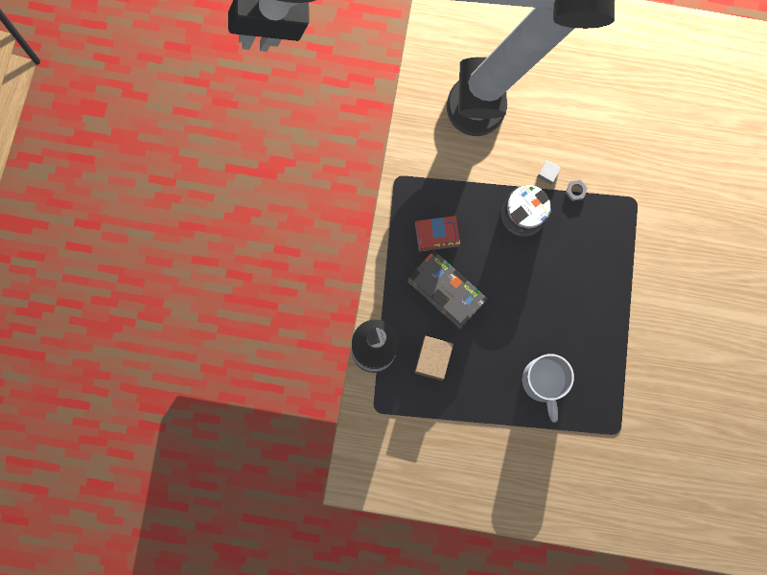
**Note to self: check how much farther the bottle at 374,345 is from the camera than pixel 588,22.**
Roughly 0.36 meters.

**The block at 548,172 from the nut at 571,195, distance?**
Roughly 0.06 meters.

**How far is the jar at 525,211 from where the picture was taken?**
Roughly 2.68 meters.

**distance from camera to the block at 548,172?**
Roughly 2.76 meters.

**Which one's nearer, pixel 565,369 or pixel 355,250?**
Pixel 565,369.

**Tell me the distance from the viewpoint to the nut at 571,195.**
Roughly 2.76 meters.

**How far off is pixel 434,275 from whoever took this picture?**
Roughly 2.68 meters.

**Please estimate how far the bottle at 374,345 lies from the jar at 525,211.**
Roughly 0.41 meters.

